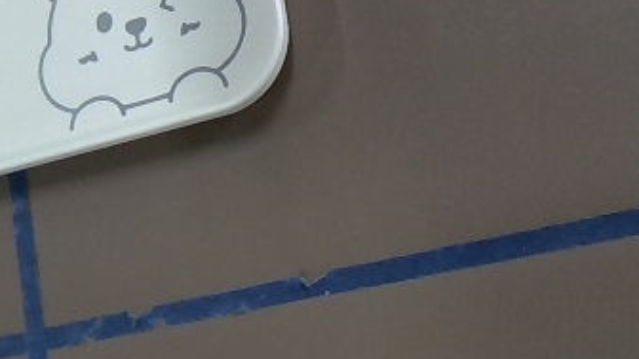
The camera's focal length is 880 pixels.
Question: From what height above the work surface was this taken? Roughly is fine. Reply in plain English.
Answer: It's 33 cm up.

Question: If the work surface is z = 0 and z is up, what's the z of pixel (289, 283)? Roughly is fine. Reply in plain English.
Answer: Its height is 0 cm.

